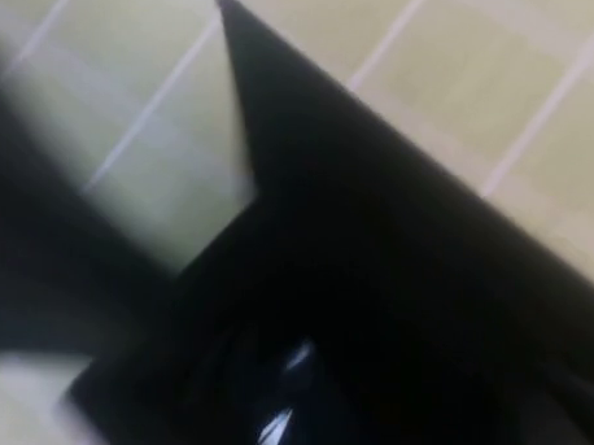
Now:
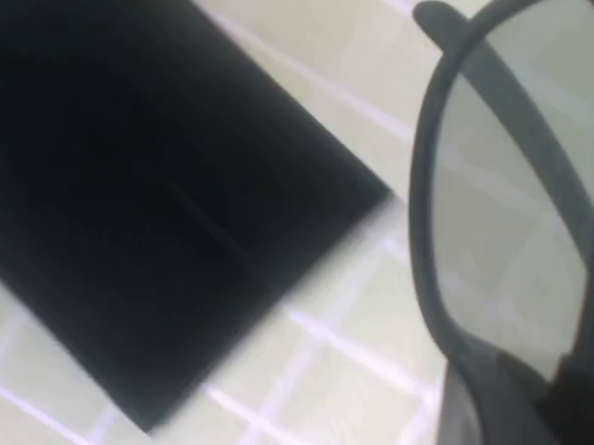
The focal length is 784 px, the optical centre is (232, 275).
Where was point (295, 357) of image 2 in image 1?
out of view
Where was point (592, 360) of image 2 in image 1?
on the gripper
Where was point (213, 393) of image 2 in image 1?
out of view
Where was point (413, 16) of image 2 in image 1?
out of view
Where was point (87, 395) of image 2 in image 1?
out of view
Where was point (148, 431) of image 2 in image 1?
out of view
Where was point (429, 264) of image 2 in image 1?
out of view
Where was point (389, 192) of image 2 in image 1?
out of view
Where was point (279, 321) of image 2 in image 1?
out of view
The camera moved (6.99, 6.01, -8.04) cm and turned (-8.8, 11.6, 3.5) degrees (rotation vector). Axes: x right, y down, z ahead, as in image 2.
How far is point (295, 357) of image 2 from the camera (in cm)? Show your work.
Match in image 1: out of view, so can't triangulate
Estimated depth ≈ 29.4 cm
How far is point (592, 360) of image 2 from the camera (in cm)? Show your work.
Match in image 1: it moves with the camera, so can't triangulate
Estimated depth ≈ 11.1 cm
